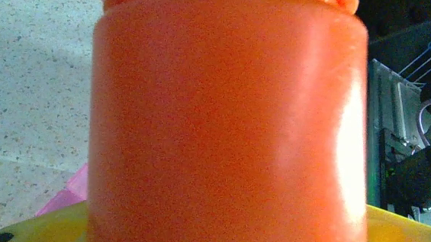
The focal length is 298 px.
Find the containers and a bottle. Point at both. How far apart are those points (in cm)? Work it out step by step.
Containers: pixel (68, 191), depth ≈ 21.4 cm
Bottle: pixel (228, 111), depth ≈ 4.5 cm
Offset in the image plane ≈ 12.8 cm
Depth offset = 21.4 − 4.5 = 16.9 cm
Distance = √(offset in the image plane² + depth offset²) = √(12.8² + 16.9²) = 21.2 cm
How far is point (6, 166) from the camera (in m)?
0.229
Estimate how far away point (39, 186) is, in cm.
22.9
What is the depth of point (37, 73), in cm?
29.1
